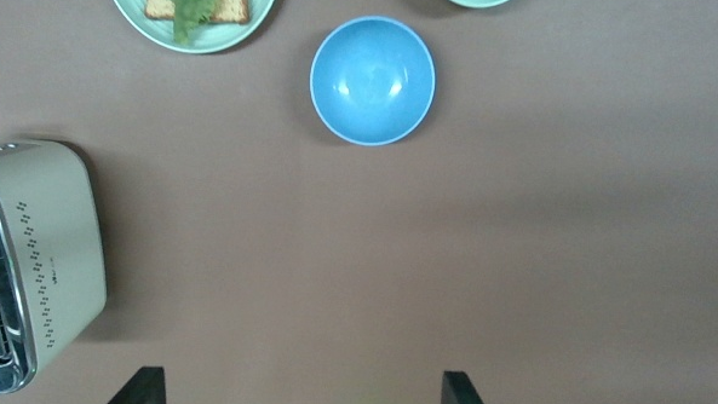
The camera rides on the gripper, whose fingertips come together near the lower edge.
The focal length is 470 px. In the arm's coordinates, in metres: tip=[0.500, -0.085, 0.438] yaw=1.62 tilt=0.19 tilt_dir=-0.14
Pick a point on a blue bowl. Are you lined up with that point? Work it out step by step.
Blue bowl: at (372, 80)
Where the gripper would land: (338, 172)
Gap right in the image ≈ 0.042 m
Gap up in the image ≈ 0.111 m
Image right, in the arm's axes = (cos(yaw), sin(yaw)) = (cos(1.62), sin(1.62)) = (-0.049, 0.999)
Image up, in the arm's axes = (-sin(yaw), cos(yaw)) = (-0.999, -0.049)
Move = gap right * image right + gap up * image up = 0.042 * (-0.049, 0.999) + 0.111 * (-0.999, -0.049) = (-0.113, 0.037) m
New position = tip + move = (0.500, -0.085) + (-0.113, 0.037) = (0.387, -0.048) m
Length of the move = sqrt((-0.113)^2 + 0.037^2) = 0.119 m
Lined up (within 0.02 m)? 0.119 >= 0.02, so no
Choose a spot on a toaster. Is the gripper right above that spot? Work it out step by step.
Toaster: at (22, 243)
Where the gripper would land: (338, 172)
Gap right in the image ≈ -0.312 m
Gap up in the image ≈ -0.040 m
Image right, in the arm's axes = (cos(yaw), sin(yaw)) = (cos(1.62), sin(1.62)) = (-0.049, 0.999)
Image up, in the arm's axes = (-sin(yaw), cos(yaw)) = (-0.999, -0.049)
Move = gap right * image right + gap up * image up = -0.312 * (-0.049, 0.999) + (-0.040) * (-0.999, -0.049) = (0.055, -0.310) m
New position = tip + move = (0.500, -0.085) + (0.055, -0.310) = (0.555, -0.395) m
Length of the move = sqrt(0.055^2 + (-0.310)^2) = 0.315 m
Lined up (within 0.02 m)? 0.315 >= 0.02, so no
